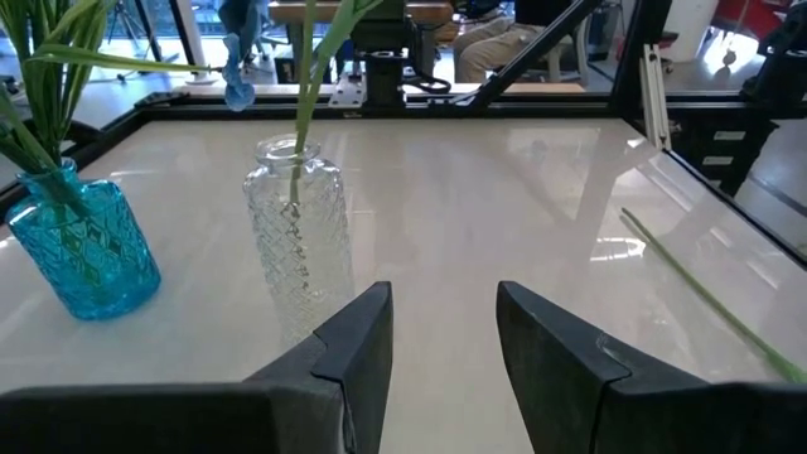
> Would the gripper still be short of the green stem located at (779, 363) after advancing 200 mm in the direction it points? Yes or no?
No.
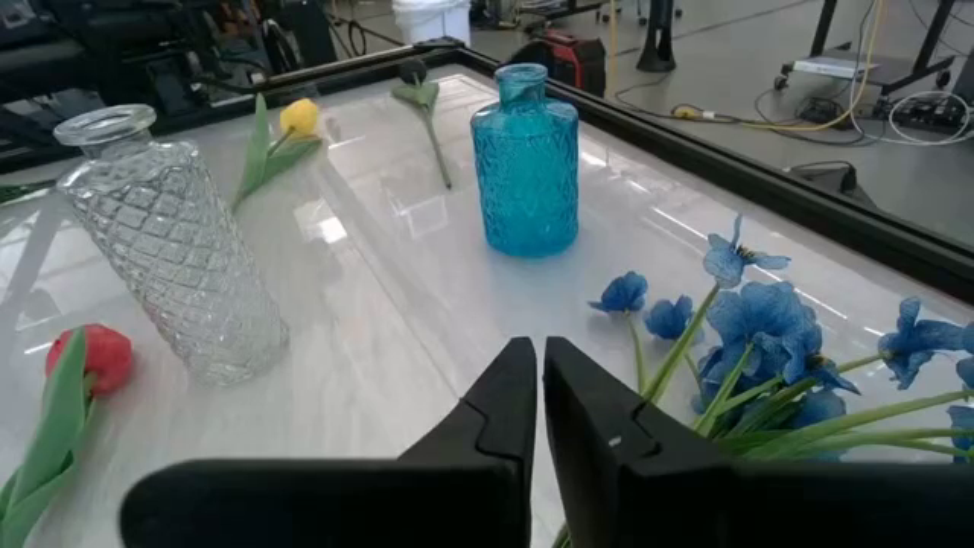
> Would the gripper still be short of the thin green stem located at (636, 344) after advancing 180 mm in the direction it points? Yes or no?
No.
